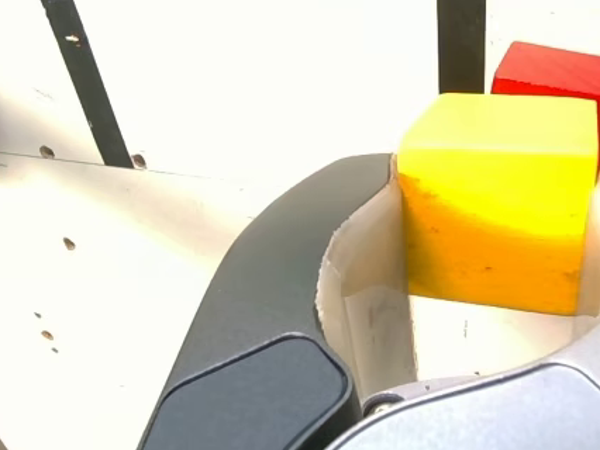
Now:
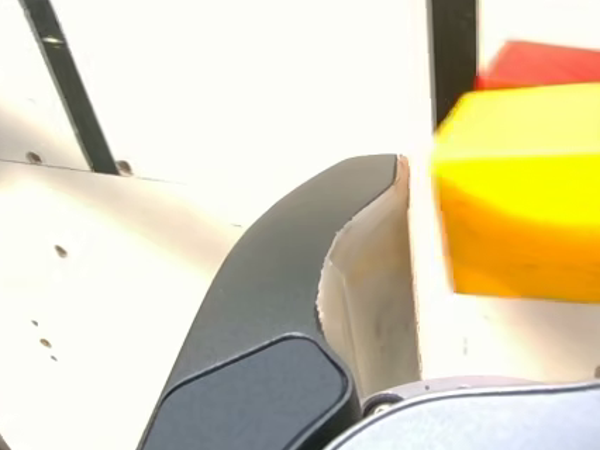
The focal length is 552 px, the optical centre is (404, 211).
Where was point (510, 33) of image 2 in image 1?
[516, 37]
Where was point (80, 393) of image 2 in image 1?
[80, 385]
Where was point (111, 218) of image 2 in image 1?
[122, 211]
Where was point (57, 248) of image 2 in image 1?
[65, 240]
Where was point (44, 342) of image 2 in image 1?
[46, 334]
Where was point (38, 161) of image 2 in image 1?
[51, 154]
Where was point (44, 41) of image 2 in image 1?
[65, 39]
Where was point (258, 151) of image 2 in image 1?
[272, 145]
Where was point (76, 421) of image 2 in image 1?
[74, 414]
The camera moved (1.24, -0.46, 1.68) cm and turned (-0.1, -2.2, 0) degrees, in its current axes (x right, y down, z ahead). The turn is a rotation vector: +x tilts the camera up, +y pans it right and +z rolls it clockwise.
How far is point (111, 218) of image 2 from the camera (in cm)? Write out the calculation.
Match in image 1: (122, 211)
Lens distortion: small
With the camera's turn undone = (122, 211) rotated by (0.1, 2.2, 0) degrees = (148, 210)
Disparity in x = 148 - 111 = 37 px
Pixels from centre = 148 - 404 = -256 px
Depth = (focal length * move right - pixels from centre * move ahead) / disparity = (552 * 1.24 - (-256) * 1.68) / 37 = (684.48 - (-430.08)) / 37 = 1114.56 / 37 = 30.1 cm
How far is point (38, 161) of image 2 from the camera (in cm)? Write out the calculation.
Match in image 1: (51, 154)
Lens distortion: small
With the camera's turn undone = (51, 154) rotated by (0.1, 2.2, 0) degrees = (80, 154)
Disparity in x = 80 - 38 = 42 px
Pixels from centre = 80 - 404 = -324 px
Depth = (focal length * move right - pixels from centre * move ahead) / disparity = (552 * 1.24 - (-324) * 1.68) / 42 = (684.48 - (-544.32)) / 42 = 1228.8 / 42 = 29.3 cm
